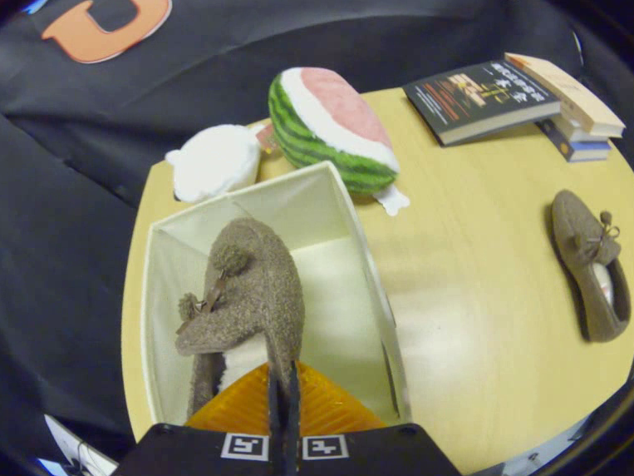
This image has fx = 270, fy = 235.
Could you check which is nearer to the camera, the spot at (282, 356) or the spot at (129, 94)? The spot at (282, 356)
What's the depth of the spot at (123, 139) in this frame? About 581 millimeters
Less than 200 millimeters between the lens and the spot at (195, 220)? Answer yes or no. No
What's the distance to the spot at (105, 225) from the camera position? About 714 millimeters
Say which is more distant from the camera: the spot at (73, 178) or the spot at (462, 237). The spot at (73, 178)
